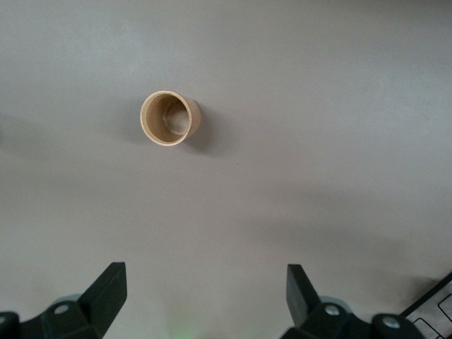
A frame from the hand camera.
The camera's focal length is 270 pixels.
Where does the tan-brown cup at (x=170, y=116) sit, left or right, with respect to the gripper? Hmm, left.
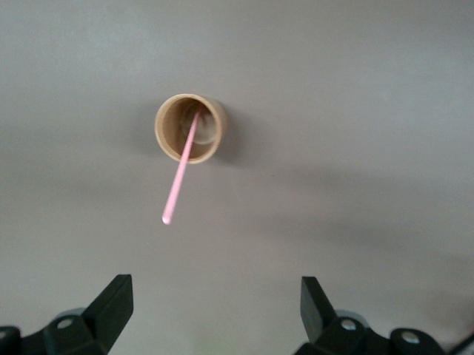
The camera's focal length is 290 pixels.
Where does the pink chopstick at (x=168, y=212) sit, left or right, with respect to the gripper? Hmm, left.
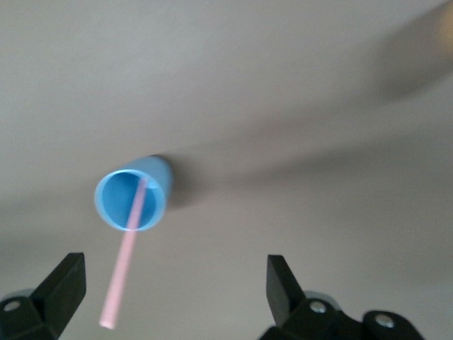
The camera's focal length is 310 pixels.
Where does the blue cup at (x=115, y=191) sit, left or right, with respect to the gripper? Hmm, left.
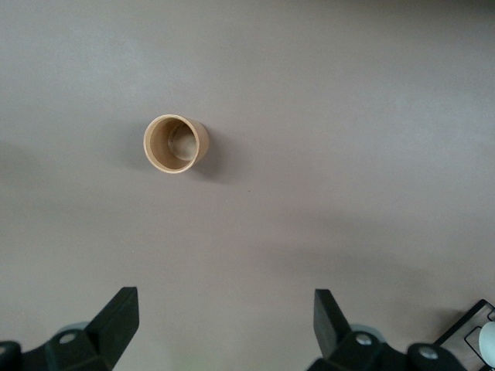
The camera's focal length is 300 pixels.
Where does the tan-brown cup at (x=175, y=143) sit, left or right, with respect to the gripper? Hmm, left.
